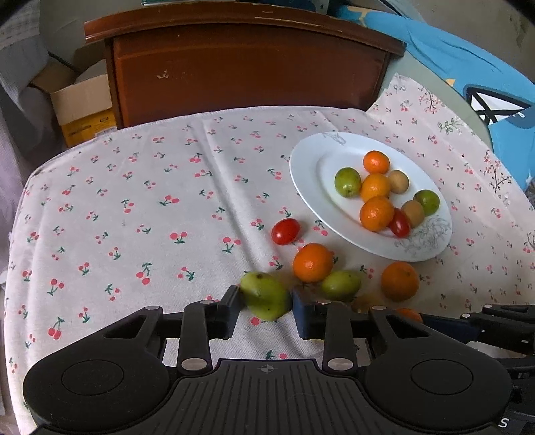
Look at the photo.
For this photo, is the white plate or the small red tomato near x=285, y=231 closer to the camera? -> From the camera's viewpoint, the closer of the white plate and the small red tomato near x=285, y=231 is the small red tomato.
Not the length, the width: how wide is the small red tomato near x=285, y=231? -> The real-world width of the small red tomato near x=285, y=231 is close to 2.6 centimetres.
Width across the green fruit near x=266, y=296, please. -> The estimated width of the green fruit near x=266, y=296 is 3.4 centimetres.
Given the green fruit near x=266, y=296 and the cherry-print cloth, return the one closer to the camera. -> In this photo, of the green fruit near x=266, y=296 and the cherry-print cloth, the one closer to the camera is the green fruit.
